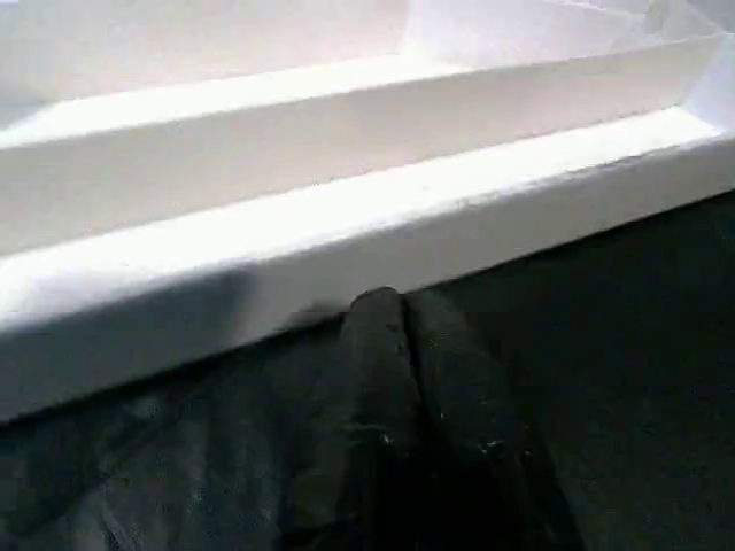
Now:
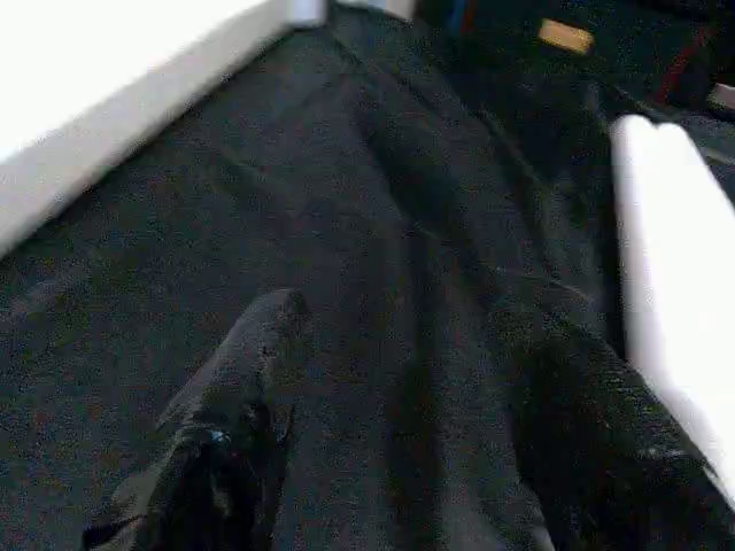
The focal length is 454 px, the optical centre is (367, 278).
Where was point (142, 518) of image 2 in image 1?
on the gripper
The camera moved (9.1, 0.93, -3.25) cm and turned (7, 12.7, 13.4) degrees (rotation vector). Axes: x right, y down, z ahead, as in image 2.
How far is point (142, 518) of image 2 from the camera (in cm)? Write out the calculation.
In image 1: it moves with the camera, so can't triangulate
Depth ~ 4.7 cm
